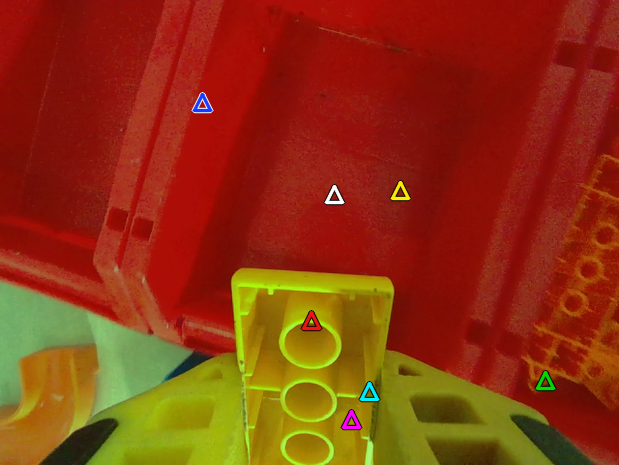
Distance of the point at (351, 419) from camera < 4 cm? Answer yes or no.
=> No.
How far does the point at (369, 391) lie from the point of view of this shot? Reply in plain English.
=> From the viewpoint of this photo, the point at (369, 391) is 7.6 cm away.
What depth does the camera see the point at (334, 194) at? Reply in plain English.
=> From where the picture was taken, the point at (334, 194) is about 19.5 cm away.
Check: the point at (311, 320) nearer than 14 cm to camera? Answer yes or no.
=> Yes.
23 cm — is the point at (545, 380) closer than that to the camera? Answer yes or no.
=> Yes.
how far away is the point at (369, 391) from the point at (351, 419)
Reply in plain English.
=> From the point at (351, 419) to the point at (369, 391) it is 1.4 cm.
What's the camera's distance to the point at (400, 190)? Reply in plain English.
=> Measured from the camera, the point at (400, 190) is 19.2 cm away.
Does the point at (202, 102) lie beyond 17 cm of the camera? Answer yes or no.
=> No.
